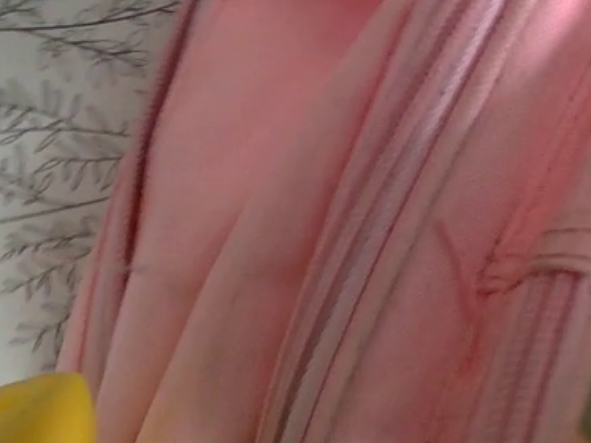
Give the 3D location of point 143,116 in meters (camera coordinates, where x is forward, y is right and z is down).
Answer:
(0.154, -0.038, -0.026)

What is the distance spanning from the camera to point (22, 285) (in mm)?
155

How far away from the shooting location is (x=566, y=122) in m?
0.10

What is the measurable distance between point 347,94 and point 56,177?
3.53 inches

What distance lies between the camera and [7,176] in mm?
150

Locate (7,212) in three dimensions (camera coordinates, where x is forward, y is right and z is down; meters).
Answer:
(0.151, -0.068, -0.002)

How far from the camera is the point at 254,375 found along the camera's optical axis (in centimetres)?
9.7

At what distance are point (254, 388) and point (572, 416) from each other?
0.05 m

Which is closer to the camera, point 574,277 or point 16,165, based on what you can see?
point 574,277

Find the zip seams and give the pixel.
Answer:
[349, 266]

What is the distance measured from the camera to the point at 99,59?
15.6 centimetres

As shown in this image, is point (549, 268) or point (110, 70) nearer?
point (549, 268)

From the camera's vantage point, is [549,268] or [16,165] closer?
[549,268]

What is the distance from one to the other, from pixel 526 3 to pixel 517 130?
23 mm

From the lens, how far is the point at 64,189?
15.6cm

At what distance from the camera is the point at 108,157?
16.0 cm

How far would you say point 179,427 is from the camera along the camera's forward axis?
0.10 meters
